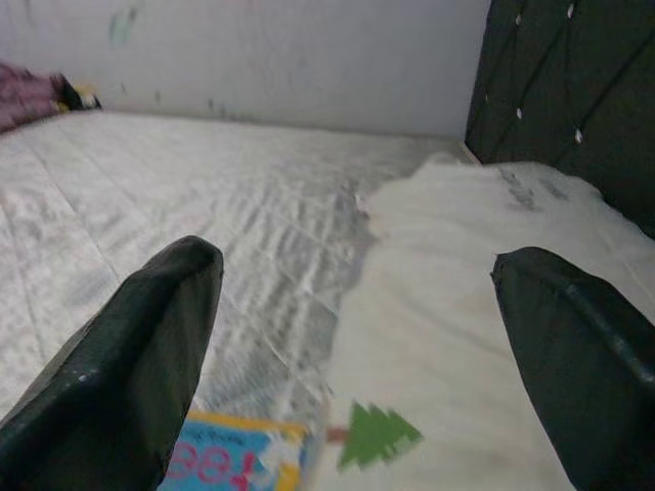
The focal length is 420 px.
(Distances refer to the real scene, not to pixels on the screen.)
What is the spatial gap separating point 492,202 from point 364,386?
23.5 cm

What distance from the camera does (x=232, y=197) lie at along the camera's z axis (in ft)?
2.657

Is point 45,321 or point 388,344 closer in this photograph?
point 388,344

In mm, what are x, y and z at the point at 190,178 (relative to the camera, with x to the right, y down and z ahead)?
(-293, -135, 887)

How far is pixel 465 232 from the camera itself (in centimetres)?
36.0

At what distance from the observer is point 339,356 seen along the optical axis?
0.305 meters

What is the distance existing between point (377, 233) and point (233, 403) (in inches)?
8.75

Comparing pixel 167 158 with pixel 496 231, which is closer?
pixel 496 231

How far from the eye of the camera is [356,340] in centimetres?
30.4

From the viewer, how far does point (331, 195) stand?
33.35 inches

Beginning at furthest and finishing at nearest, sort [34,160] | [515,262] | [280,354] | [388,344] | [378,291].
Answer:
[34,160] → [280,354] → [378,291] → [388,344] → [515,262]

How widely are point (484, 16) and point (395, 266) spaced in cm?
113.7

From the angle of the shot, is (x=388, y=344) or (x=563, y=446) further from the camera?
(x=388, y=344)

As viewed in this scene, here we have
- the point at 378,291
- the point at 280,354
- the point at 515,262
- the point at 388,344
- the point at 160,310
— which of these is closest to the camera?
the point at 160,310

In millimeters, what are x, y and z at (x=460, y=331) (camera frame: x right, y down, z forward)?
(84, 57, 261)

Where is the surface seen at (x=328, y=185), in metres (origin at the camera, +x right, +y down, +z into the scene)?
(0.001, -0.121, 0.901)

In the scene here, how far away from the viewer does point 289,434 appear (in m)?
0.355

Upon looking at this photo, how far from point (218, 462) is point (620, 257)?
34.5 centimetres

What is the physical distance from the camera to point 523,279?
9.0 centimetres

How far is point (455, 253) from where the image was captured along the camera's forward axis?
0.337 metres

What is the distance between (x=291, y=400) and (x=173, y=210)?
1.549 feet

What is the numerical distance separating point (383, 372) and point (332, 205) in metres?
0.570

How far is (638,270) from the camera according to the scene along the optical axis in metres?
0.297
